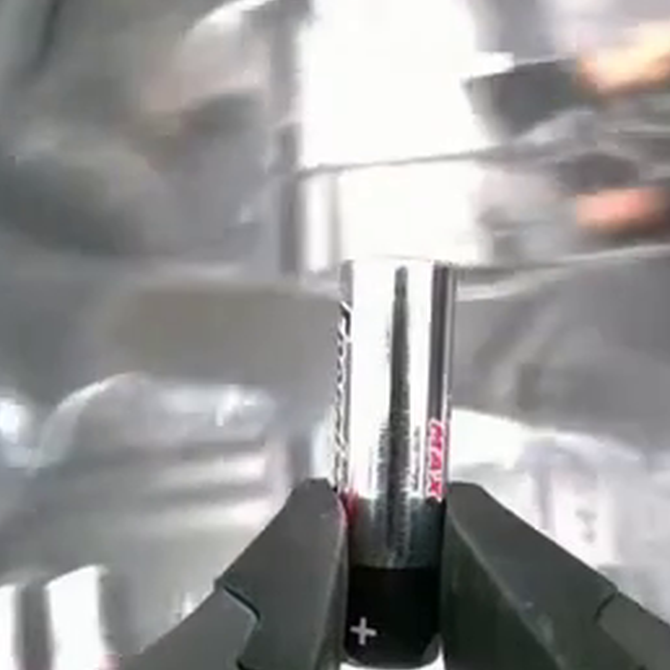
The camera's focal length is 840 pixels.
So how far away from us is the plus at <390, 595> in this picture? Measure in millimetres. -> 99
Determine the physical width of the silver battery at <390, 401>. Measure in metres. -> 0.014
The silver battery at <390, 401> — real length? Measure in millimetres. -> 50
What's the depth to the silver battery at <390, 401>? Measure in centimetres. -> 10.3
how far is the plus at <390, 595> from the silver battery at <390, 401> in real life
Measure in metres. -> 0.023
